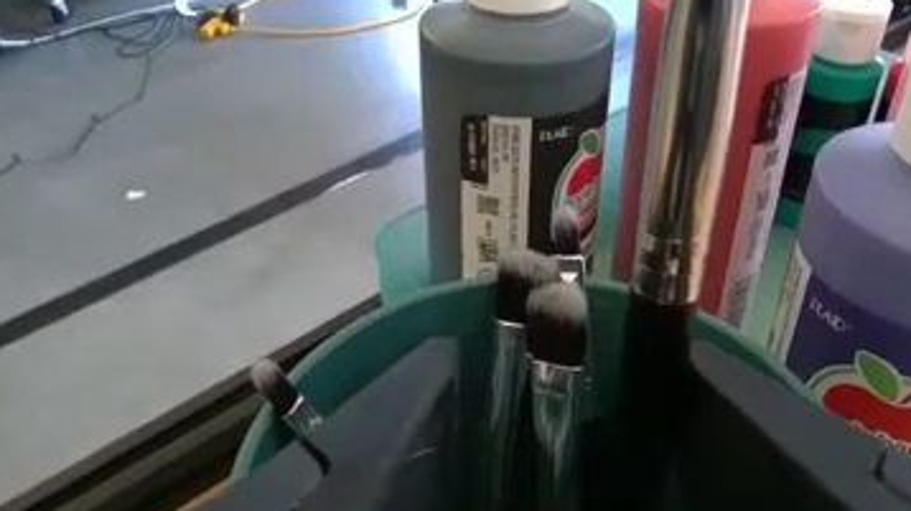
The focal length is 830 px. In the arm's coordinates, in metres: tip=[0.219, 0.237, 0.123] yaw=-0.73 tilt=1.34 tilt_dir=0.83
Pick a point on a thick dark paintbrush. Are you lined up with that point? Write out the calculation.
Thick dark paintbrush: pixel (698, 47)
Spot straight below the gripper: (562, 375)
Error right in the image ≈ 0.011 m
Error up in the image ≈ -0.002 m
Image right, in the arm's axes = (cos(yaw), sin(yaw)) = (cos(-0.73), sin(-0.73)) = (0.745, -0.667)
Image up, in the arm's axes = (-sin(yaw), cos(yaw)) = (0.667, 0.745)
Move = error right * image right + error up * image up = 0.011 * (0.745, -0.667) + (-0.002) * (0.667, 0.745) = (0.007, -0.009) m
Goal = tip + move = (0.219, 0.237) + (0.007, -0.009) = (0.226, 0.228) m
Distance to move = sqrt(0.007^2 + (-0.009)^2) = 0.011 m
Lined up (within 0.02 m)? 0.011 < 0.02, so yes
